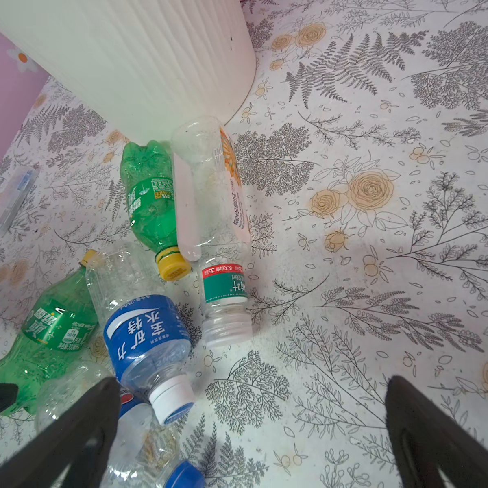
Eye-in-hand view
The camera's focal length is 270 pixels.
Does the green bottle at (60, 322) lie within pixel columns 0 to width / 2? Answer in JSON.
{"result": "yes"}
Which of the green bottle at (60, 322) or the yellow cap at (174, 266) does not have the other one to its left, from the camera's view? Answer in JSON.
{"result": "the green bottle"}
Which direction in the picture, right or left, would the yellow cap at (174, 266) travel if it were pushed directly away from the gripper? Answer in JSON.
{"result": "left"}
